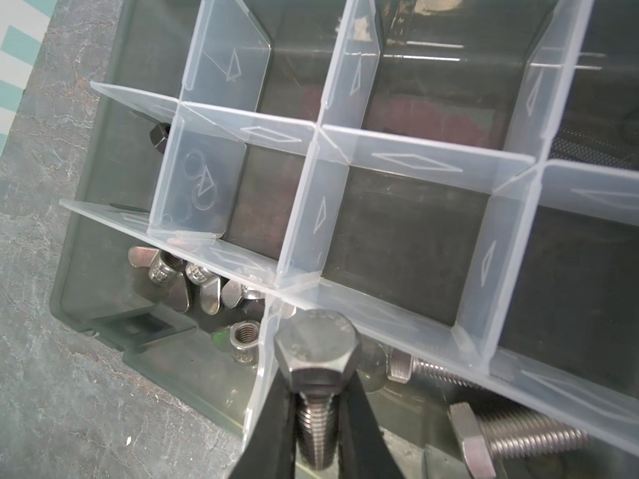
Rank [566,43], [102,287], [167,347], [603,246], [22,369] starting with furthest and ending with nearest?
[22,369]
[102,287]
[167,347]
[603,246]
[566,43]

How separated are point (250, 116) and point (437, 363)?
11.2 cm

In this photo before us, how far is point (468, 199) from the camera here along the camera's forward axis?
0.133m

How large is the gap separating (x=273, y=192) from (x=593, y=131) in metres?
0.161

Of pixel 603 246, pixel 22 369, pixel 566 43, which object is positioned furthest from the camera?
pixel 22 369

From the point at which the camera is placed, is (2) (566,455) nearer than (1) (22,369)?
Yes

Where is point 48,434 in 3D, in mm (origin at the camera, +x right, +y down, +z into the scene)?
(-235, 158, 237)

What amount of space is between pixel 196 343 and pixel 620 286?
0.215 metres

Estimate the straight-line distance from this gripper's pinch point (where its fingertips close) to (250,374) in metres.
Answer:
0.076

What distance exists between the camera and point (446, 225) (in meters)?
0.137

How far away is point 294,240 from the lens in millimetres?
107

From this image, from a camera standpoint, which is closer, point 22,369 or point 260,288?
point 260,288

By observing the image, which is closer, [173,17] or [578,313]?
[578,313]

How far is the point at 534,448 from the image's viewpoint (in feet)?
0.352

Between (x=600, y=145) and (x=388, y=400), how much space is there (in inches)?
5.83

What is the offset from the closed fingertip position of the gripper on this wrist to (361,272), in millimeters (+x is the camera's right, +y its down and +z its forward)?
(25, -30, 54)

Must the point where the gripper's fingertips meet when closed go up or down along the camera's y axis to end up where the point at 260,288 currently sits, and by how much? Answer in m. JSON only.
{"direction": "up", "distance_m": 0.029}

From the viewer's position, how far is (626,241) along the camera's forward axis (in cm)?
11.3

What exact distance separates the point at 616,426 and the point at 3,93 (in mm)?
572

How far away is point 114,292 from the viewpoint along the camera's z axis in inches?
7.66

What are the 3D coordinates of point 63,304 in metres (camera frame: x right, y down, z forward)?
(-0.158, 0.037, 0.166)

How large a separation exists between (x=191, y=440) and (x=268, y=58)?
0.808 feet

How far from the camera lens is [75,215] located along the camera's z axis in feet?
0.529

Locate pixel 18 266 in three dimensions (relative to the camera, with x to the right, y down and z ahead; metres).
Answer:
(-0.300, 0.025, 0.266)

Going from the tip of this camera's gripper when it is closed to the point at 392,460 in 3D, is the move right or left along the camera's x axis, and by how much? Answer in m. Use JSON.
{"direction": "right", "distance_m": 0.017}

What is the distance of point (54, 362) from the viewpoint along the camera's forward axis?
24.0cm

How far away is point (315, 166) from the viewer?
0.107m
